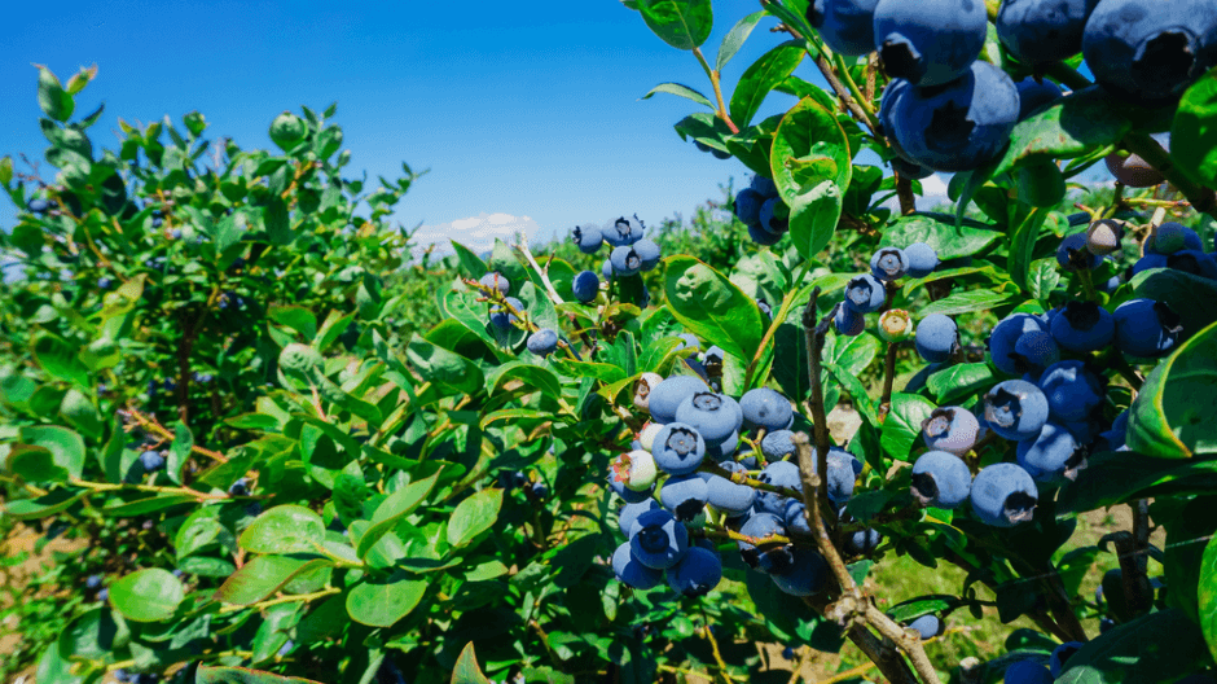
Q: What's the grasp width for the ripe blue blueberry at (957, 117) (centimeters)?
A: 1.7 cm.
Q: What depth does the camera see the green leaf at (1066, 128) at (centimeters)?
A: 9.3 cm.
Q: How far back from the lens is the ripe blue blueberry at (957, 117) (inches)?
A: 3.8 in.
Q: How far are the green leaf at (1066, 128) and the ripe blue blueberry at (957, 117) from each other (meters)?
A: 0.013 m.
